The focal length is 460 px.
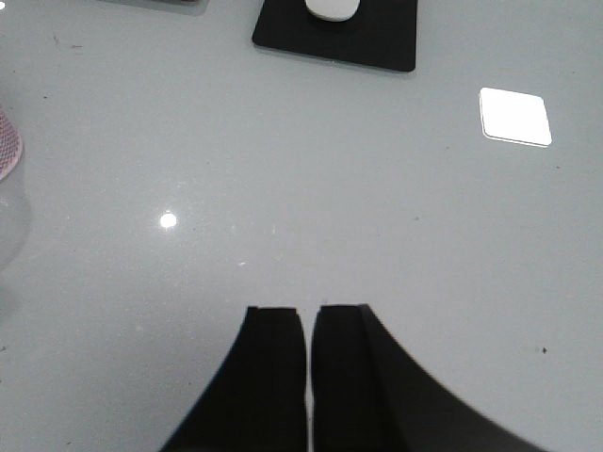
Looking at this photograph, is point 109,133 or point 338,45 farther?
point 338,45

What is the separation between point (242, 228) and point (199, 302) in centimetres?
6.4

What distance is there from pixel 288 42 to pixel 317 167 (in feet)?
0.51

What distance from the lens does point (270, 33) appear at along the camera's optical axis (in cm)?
46.7

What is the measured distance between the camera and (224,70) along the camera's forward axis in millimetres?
435

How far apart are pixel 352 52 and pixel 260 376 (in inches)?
17.15

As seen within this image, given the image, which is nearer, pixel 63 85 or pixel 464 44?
pixel 63 85

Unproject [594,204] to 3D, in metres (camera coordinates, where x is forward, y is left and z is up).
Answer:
(0.388, -0.246, 0.009)

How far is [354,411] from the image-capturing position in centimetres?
7.2

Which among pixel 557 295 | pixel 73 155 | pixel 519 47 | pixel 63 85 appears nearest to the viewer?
pixel 557 295

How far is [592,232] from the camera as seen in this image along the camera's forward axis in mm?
372

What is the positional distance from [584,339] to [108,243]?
335mm

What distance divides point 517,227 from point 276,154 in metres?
0.20

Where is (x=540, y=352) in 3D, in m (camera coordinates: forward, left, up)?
(0.313, -0.162, -0.092)

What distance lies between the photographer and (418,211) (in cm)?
36.7

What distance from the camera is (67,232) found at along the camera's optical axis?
1.076 feet

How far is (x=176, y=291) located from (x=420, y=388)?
26.0 centimetres

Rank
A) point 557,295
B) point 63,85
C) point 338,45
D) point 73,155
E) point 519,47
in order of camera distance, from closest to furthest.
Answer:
point 557,295 < point 73,155 < point 63,85 < point 338,45 < point 519,47

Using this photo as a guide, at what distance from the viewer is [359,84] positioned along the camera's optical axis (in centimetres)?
44.2

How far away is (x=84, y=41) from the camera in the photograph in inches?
17.21

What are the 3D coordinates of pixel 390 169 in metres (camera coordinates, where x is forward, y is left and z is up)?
(0.388, -0.077, 0.039)

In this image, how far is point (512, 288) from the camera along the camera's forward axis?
33.7 centimetres

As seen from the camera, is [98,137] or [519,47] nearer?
[98,137]
